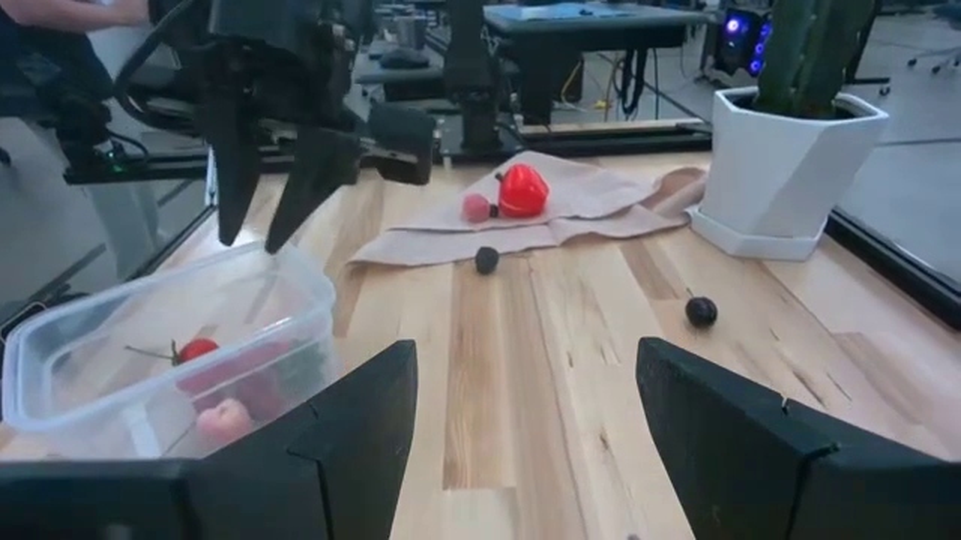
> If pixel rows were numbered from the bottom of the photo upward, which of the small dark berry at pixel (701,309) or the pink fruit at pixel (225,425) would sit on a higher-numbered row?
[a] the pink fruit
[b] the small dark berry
b
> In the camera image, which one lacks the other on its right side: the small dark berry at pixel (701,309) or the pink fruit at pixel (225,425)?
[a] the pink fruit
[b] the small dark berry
b
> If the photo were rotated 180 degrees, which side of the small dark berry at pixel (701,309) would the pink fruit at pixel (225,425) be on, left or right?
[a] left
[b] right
b
